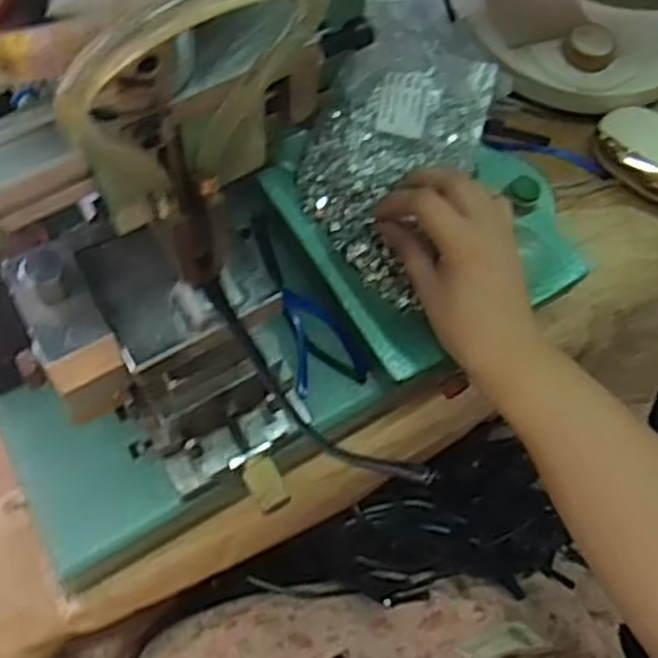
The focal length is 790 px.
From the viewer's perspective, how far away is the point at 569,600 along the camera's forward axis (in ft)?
1.962

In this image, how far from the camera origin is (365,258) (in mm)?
497

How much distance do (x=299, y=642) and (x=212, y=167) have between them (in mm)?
339

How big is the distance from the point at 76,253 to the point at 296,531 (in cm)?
25.6

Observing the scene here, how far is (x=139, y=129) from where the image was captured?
0.256 metres

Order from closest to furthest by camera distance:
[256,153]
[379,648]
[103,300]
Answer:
[256,153], [103,300], [379,648]

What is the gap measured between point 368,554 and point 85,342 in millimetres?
334

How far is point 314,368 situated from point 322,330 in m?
0.026

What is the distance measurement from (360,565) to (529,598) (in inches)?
5.02

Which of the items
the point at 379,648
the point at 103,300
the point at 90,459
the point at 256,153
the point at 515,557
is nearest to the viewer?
the point at 256,153

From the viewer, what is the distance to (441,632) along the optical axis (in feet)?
1.646

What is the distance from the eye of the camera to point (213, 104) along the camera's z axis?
26.3 centimetres

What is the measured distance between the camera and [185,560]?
1.626 feet

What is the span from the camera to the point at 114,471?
17.62 inches

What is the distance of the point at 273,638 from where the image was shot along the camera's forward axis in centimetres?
51.0

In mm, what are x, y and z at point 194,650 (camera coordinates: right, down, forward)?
(-83, 190, 505)

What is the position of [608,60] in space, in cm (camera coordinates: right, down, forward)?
(21.7, -21.2, 61.0)

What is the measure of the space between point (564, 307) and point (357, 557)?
23.3 cm

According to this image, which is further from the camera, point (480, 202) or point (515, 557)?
point (515, 557)

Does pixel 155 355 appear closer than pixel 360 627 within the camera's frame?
Yes

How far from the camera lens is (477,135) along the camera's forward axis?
531mm

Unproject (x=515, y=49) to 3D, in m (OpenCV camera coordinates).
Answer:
(0.146, -0.222, 0.609)

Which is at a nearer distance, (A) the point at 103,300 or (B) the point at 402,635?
(A) the point at 103,300
